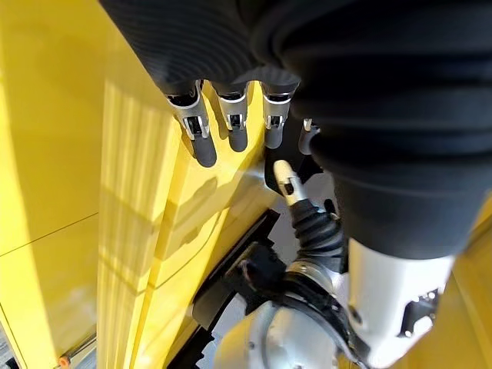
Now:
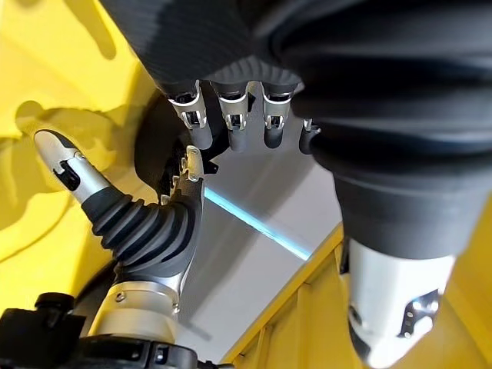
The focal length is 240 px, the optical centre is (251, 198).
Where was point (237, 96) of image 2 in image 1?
on the gripper
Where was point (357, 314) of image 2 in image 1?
on the gripper
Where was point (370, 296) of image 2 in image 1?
on the gripper
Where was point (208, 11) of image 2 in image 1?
on the gripper
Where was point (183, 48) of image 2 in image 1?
on the gripper
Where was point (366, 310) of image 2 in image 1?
on the gripper
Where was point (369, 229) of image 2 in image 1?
on the gripper
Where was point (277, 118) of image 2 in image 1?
on the gripper
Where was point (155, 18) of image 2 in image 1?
on the gripper
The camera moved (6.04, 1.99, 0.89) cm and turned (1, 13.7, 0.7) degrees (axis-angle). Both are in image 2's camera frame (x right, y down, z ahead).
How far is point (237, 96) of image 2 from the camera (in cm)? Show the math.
In image 1: it moves with the camera, so can't triangulate
Depth: about 14.8 cm
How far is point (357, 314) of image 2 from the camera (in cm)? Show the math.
In image 1: it moves with the camera, so can't triangulate
Depth: about 7.3 cm
